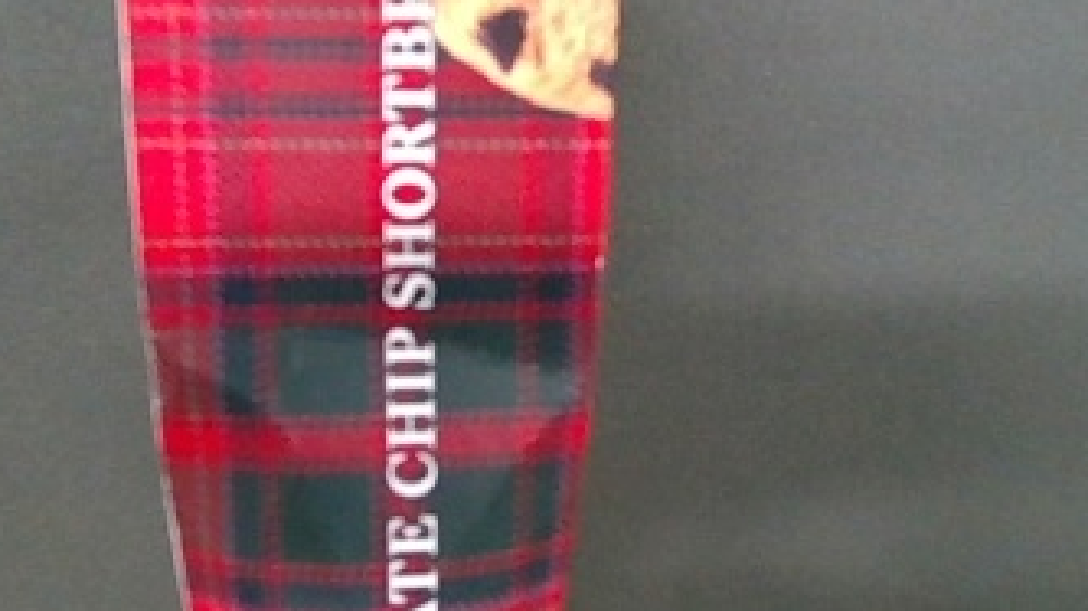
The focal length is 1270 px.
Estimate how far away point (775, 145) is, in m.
0.188
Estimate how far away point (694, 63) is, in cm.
18.4
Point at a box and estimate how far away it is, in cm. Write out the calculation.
Position in the image: (370, 318)
Edges: (151, 365), (596, 365)
Span in the image = 596 - 151 = 445 px
Real span: about 4.0 cm
Distance from the camera = focal length * real span / span in the image = 1270 * 4.0 / 445 = 11.4 cm
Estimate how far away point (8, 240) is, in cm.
17.7
